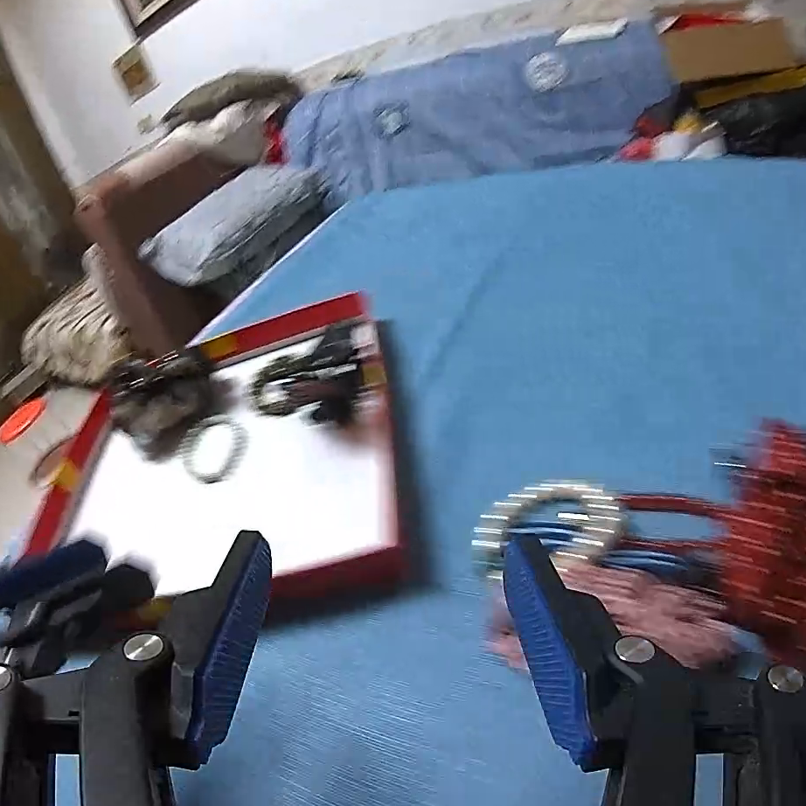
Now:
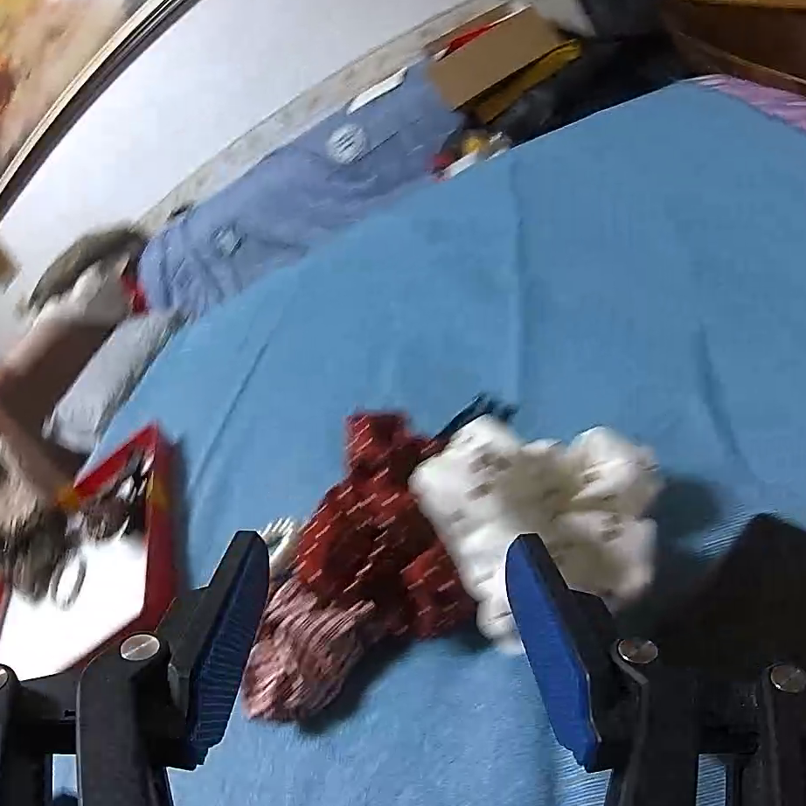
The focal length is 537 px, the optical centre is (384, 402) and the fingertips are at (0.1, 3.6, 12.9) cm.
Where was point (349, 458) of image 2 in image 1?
[771, 462]
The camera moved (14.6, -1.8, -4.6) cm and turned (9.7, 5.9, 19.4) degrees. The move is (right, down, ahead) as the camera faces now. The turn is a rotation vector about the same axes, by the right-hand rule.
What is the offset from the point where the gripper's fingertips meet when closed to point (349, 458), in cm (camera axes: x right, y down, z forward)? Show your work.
Match in image 1: (771, 462)
Lens distortion: too large to triangulate
Depth ~ 22.0 cm
Right of the camera = (x - centre x) * depth / focal length = (349 - 384) * 22.0 / 537 = -1.4 cm
Down from the camera = (y - centre y) * depth / focal length = (458 - 402) * 22.0 / 537 = 2.3 cm
From the fingertips = (right, down, depth) - fingertips = (-1.4, 2.3, 22.0) - (0.1, 3.6, 12.9) = (-1.5, -1.3, 9.1) cm
If I closed now, would that point be between the fingertips? no
